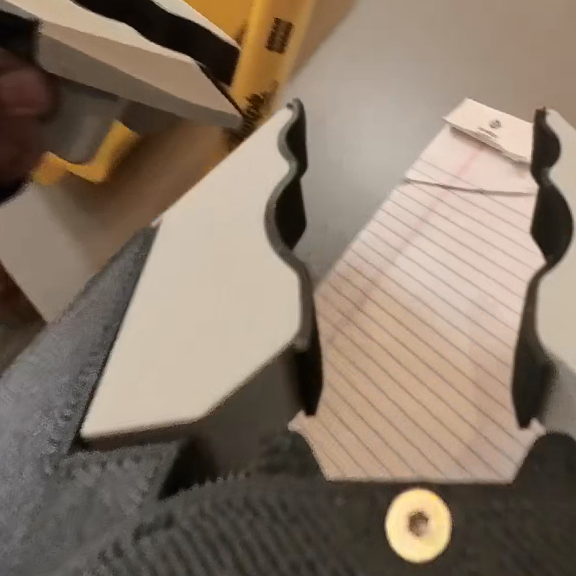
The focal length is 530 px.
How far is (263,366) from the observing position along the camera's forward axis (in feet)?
0.247

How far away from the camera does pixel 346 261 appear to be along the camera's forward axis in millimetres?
272

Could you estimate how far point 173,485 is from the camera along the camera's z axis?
0.069m

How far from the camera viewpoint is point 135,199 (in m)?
0.391

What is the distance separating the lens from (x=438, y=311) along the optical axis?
0.765ft

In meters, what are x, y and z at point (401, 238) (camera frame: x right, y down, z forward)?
(0.055, -0.024, 0.258)

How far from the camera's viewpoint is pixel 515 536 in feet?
0.172

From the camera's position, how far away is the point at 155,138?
411mm

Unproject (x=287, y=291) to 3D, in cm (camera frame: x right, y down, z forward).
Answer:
(0.0, 0.0, 8.4)

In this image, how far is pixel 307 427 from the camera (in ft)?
0.825

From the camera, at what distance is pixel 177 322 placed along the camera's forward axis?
0.083m
